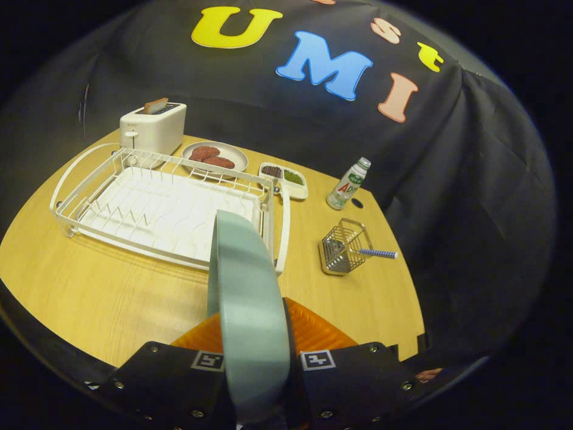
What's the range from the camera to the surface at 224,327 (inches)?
2.4 in
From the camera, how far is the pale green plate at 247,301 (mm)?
73 mm
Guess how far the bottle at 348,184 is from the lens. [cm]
54.2 cm
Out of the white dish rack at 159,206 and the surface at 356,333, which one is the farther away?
the white dish rack at 159,206
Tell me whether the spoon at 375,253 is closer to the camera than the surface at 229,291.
no
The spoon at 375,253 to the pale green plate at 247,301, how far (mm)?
328 mm
